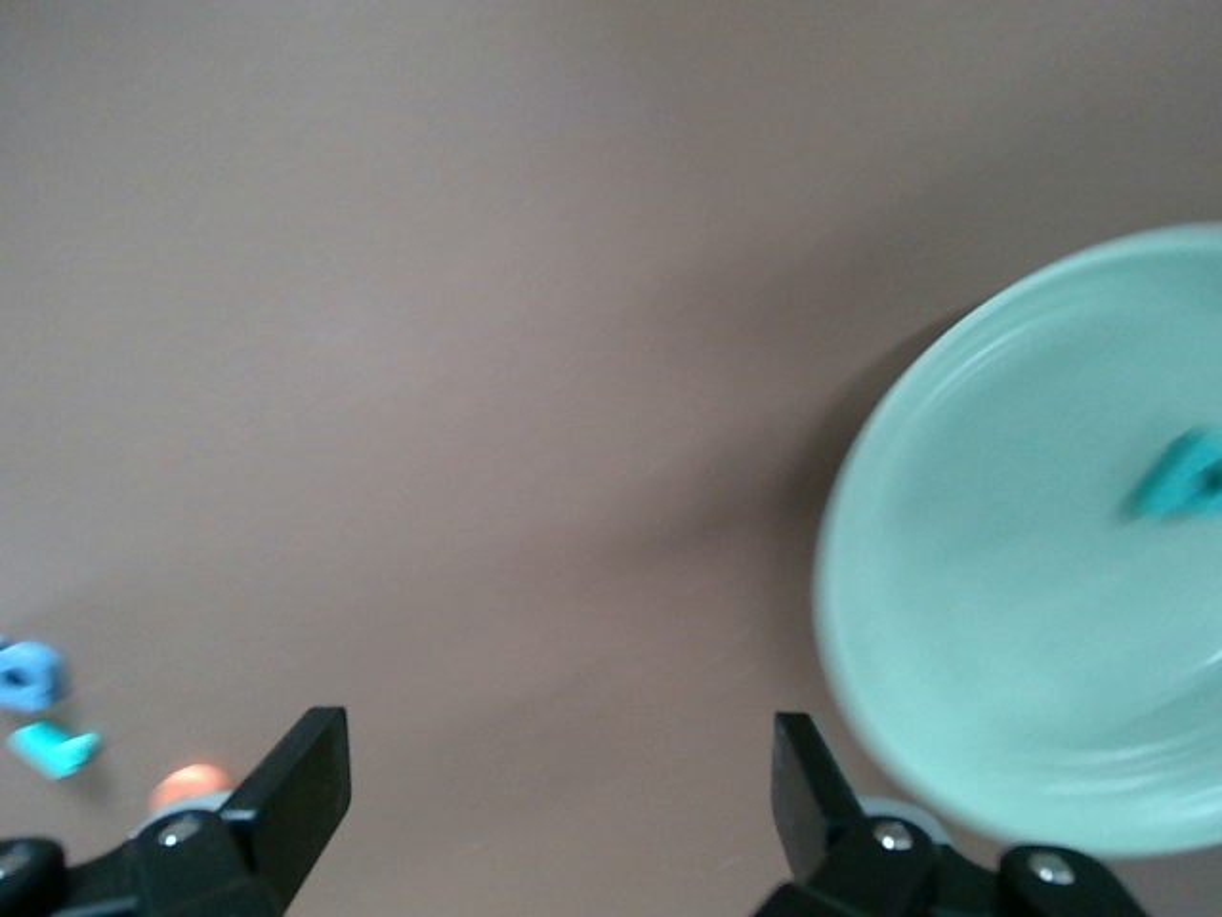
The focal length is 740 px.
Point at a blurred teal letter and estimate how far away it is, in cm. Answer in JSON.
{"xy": [1177, 478], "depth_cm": 23.3}
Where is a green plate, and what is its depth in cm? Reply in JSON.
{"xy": [993, 612], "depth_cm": 25.3}
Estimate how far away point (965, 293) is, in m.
0.234
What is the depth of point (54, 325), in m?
0.259
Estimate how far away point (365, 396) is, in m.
0.257
